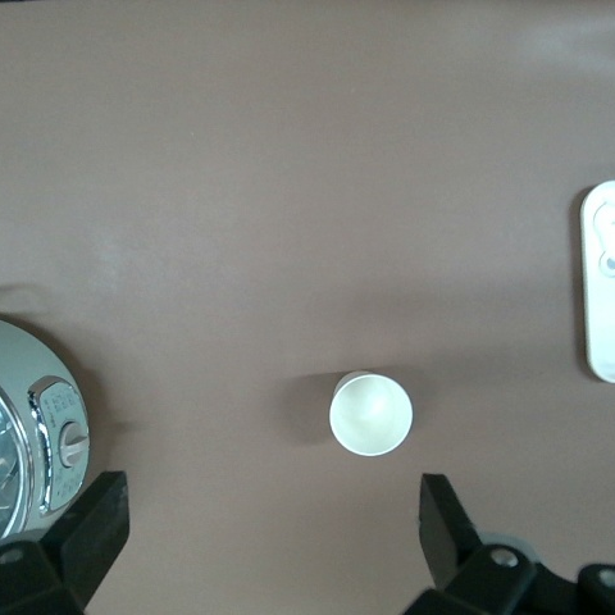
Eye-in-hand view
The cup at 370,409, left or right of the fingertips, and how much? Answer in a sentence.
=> Seen from the wrist camera, the cup at 370,409 is offset from the fingertips by 0.074 metres to the right.
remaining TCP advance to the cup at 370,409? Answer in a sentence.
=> The remaining forward travel before the fingers are even with the cup at 370,409 is 0.320 metres.
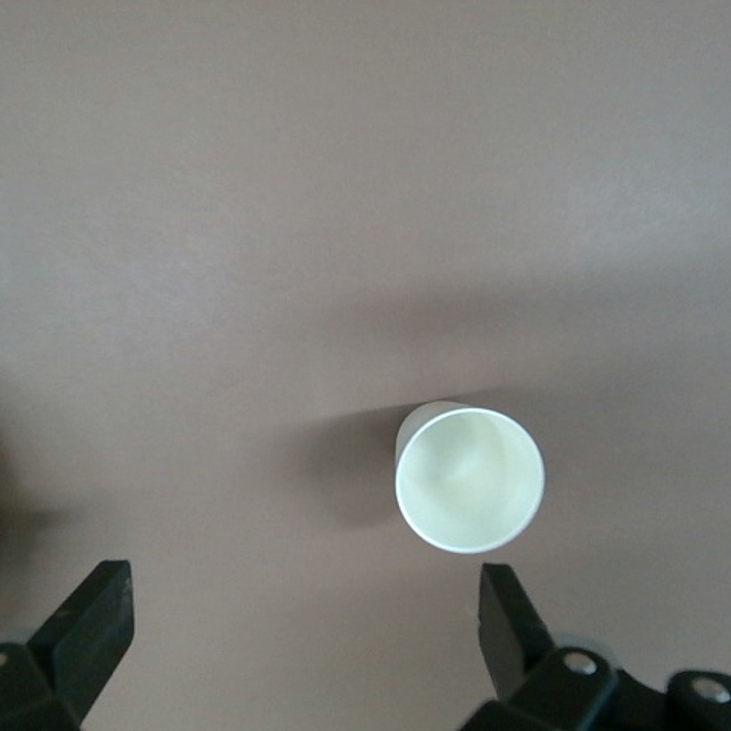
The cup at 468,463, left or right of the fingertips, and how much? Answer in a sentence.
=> Seen from the wrist camera, the cup at 468,463 is offset from the fingertips by 0.090 metres to the right.
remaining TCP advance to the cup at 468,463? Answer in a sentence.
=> The remaining forward travel before the fingers are even with the cup at 468,463 is 0.215 metres.
